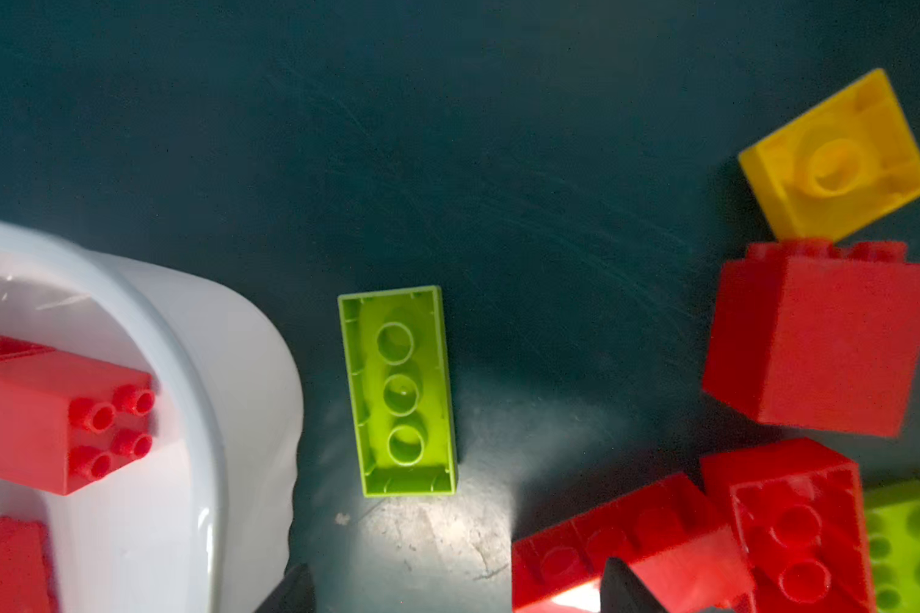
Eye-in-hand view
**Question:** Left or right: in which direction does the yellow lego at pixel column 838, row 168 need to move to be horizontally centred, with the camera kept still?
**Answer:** left

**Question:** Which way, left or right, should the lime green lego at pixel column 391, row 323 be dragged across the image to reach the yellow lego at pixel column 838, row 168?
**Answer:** right

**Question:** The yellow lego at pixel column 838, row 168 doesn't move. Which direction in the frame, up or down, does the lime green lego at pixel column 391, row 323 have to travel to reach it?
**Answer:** up

